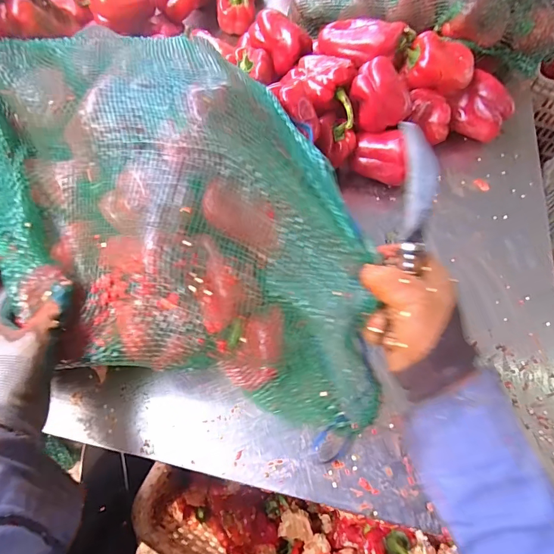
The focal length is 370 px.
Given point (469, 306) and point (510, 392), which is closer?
point (510, 392)

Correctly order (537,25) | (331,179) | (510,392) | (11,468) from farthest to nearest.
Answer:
(537,25) > (510,392) > (331,179) > (11,468)

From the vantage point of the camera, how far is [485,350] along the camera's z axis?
0.493 meters

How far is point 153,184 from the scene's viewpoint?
14.71 inches

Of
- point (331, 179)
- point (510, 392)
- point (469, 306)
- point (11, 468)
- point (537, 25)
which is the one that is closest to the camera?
point (11, 468)

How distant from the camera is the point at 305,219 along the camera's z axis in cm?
36.9

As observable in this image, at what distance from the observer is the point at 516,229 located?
57.4 cm

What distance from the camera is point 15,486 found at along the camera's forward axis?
0.301m

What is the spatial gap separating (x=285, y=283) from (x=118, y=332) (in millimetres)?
182

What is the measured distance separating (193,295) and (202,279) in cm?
1.7

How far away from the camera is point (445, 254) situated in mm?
550

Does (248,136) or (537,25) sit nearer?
(248,136)

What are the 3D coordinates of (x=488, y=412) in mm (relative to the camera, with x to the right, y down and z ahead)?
(172, 111, 303)

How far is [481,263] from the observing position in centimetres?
54.8

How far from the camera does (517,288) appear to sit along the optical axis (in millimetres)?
528

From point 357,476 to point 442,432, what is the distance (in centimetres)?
14.2

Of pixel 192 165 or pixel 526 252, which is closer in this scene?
pixel 192 165

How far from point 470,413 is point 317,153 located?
291 mm

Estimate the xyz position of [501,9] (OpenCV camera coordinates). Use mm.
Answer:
(362, -430, 597)

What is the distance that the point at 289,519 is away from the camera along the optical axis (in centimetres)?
53.4

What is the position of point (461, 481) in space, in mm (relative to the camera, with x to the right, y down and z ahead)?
(152, 169, 307)

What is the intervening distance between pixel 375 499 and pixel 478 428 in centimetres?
17.0

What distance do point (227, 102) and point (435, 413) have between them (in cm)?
34.7
